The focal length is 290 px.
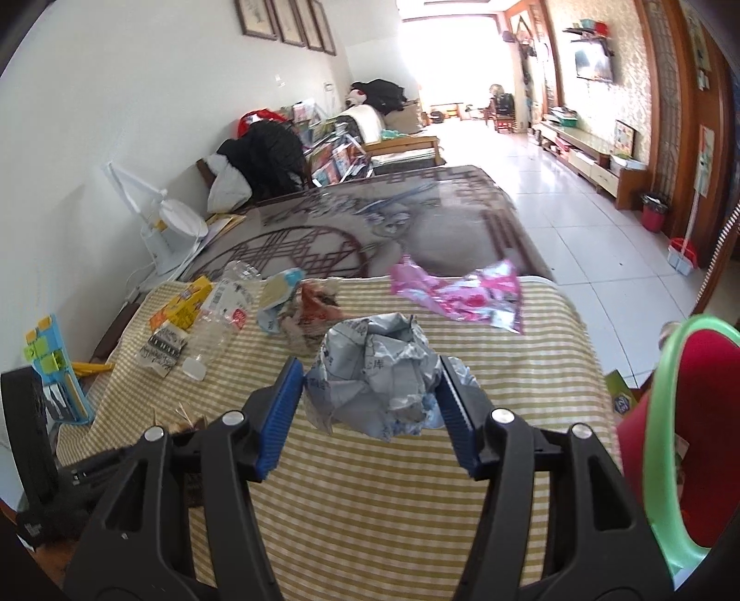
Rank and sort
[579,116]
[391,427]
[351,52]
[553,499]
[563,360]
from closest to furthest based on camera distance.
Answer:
[553,499] < [391,427] < [563,360] < [579,116] < [351,52]

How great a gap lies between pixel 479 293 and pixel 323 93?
2.484m

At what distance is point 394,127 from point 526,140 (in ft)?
6.946

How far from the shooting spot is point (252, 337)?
34.4 cm

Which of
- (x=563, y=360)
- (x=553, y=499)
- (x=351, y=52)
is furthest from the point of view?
(x=351, y=52)

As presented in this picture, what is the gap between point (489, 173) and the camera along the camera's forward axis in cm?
254.9

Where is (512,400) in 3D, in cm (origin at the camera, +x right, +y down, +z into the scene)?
(12.1, 9.3, 20.4)

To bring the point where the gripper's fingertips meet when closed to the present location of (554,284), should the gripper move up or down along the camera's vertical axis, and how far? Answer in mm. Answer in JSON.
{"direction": "up", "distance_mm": 43}

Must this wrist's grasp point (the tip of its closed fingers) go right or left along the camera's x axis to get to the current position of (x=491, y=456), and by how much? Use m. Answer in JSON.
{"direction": "right", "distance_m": 0.032}

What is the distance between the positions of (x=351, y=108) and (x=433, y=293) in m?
2.540

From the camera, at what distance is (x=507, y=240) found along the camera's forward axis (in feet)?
1.234

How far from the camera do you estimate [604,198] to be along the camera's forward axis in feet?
5.768

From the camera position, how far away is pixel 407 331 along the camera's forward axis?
126mm

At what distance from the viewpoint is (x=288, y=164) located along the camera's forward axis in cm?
93.2

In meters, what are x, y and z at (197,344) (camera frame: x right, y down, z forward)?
(-0.224, 0.071, 0.322)

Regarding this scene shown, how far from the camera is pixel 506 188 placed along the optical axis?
2197 millimetres

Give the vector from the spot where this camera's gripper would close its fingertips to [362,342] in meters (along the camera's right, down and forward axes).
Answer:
(-0.003, -0.014, -0.007)

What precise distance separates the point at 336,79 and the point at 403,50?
3.838ft

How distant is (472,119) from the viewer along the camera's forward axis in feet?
13.955

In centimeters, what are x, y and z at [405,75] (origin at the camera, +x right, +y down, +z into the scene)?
(48.4, -274.9, 287.0)

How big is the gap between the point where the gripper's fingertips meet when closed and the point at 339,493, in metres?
0.135

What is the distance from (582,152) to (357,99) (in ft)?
8.197

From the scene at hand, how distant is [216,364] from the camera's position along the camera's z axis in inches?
12.63

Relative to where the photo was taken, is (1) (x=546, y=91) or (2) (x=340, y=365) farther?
(1) (x=546, y=91)

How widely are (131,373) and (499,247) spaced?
62.0 centimetres

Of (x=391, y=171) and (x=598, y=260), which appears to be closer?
(x=598, y=260)

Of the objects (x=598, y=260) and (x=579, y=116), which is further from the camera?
(x=579, y=116)
